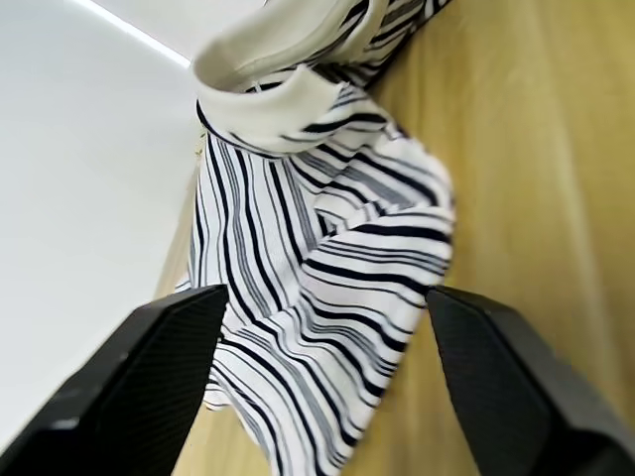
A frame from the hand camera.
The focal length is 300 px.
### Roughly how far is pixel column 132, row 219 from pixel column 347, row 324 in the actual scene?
About 0.702 metres

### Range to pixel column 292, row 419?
About 0.168 metres

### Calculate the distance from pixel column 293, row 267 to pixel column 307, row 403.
About 0.085 metres

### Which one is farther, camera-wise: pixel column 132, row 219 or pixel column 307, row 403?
Pixel column 132, row 219

